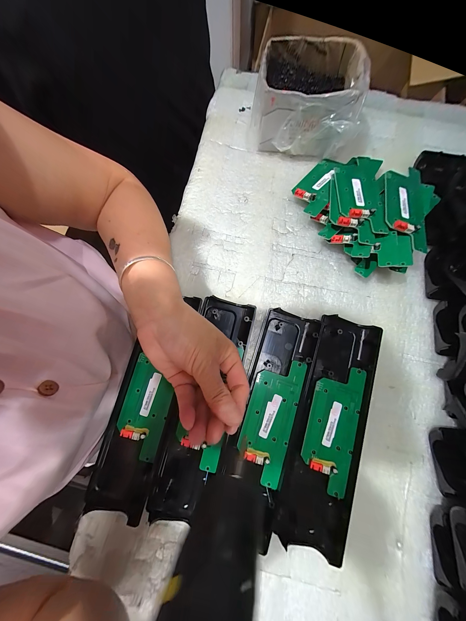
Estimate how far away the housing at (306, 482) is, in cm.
23.4
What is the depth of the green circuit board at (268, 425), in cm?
24.0
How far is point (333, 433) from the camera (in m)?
0.229
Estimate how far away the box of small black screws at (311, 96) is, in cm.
29.3
